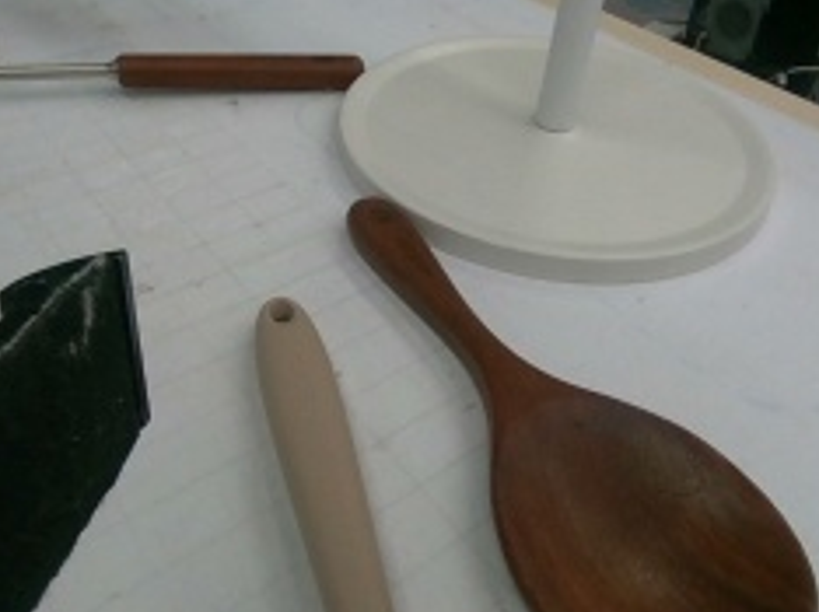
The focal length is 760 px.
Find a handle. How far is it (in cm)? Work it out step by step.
Position in the image: (302, 414)
Opposite edges: (293, 494), (357, 476)
Size in the image = sqrt((357 - 293)**2 + (494 - 476)**2) = 66 px
True size ~ 1.8 cm
Distance from the camera = focal length * true size / size in the image = 760 * 1.8 / 66 = 20.7 cm
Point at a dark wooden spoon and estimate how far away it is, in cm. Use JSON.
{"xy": [652, 554], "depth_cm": 19.1}
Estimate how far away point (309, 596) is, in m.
0.19
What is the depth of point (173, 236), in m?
0.30
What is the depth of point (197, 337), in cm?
26.0
